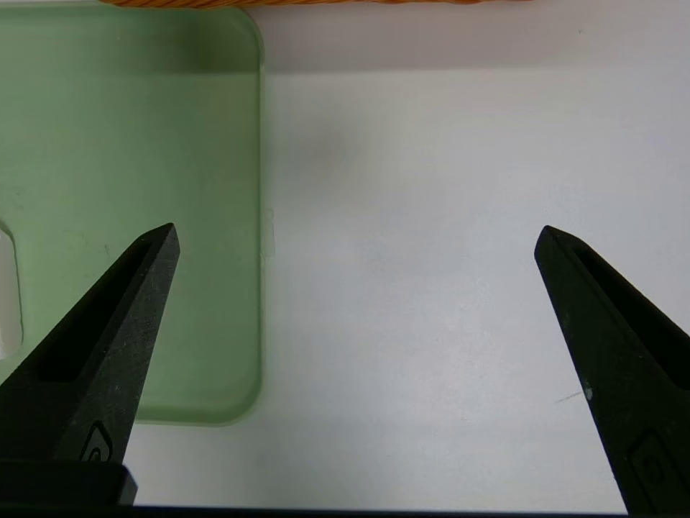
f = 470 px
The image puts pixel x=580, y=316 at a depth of 98 millimetres.
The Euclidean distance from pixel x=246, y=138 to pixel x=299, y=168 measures 39 millimetres.
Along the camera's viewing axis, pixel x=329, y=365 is 309 millimetres out.
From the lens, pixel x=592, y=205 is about 303 millimetres away.
